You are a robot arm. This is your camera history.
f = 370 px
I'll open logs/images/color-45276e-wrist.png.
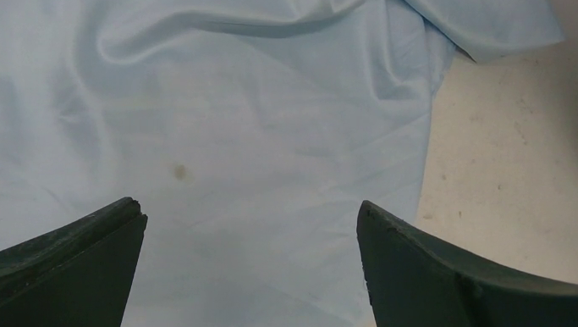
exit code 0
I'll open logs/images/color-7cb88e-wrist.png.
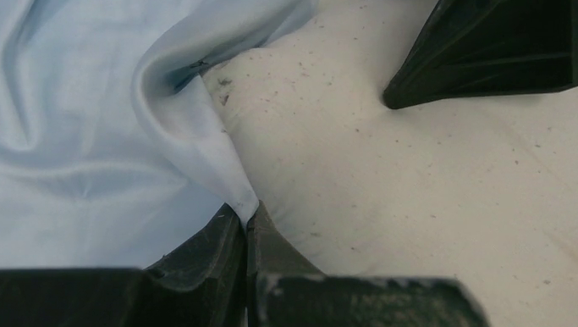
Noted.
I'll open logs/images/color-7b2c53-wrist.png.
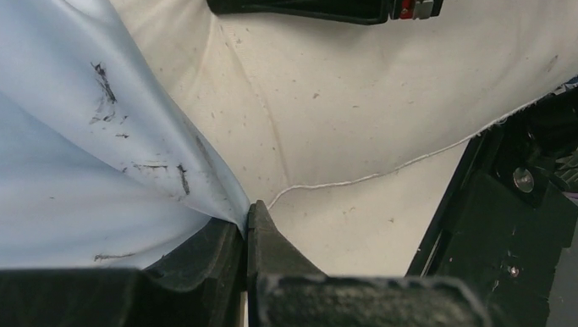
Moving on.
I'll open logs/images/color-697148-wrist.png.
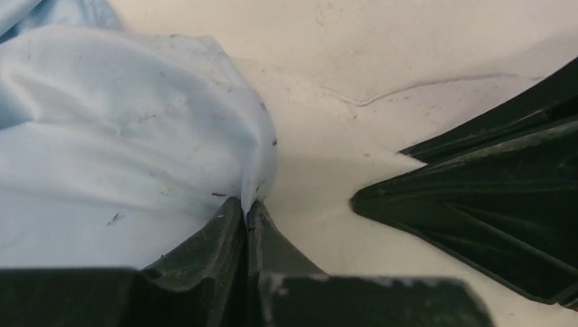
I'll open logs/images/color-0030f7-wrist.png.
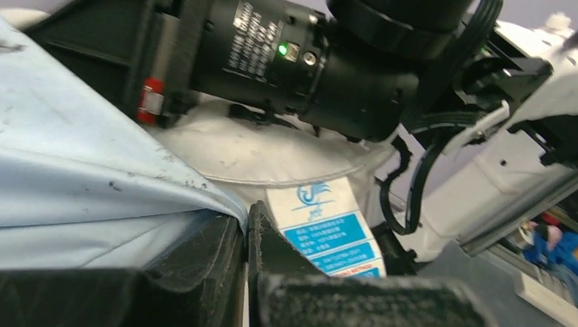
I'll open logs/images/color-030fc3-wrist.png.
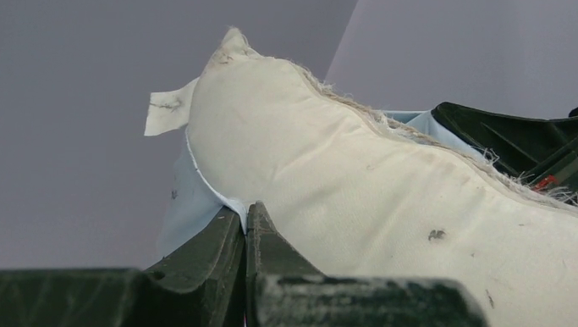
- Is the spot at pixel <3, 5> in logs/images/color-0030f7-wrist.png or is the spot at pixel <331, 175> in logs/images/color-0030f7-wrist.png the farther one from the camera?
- The spot at pixel <3, 5> in logs/images/color-0030f7-wrist.png sits farther back.
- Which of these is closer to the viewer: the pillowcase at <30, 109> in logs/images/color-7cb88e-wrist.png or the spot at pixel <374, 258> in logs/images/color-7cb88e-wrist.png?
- That would be the spot at pixel <374, 258> in logs/images/color-7cb88e-wrist.png.
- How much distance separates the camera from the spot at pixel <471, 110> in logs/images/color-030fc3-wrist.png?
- Estimated at 0.30 metres.
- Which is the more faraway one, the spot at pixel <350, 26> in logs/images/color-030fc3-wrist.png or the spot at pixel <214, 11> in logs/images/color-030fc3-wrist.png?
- I'd go with the spot at pixel <350, 26> in logs/images/color-030fc3-wrist.png.
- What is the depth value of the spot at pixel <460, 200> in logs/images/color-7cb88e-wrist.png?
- I'd say 0.22 metres.
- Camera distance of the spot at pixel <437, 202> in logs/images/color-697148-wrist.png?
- It's about 0.15 metres away.
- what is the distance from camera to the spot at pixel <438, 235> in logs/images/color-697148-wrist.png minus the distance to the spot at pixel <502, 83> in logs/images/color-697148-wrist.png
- That's about -0.27 metres.
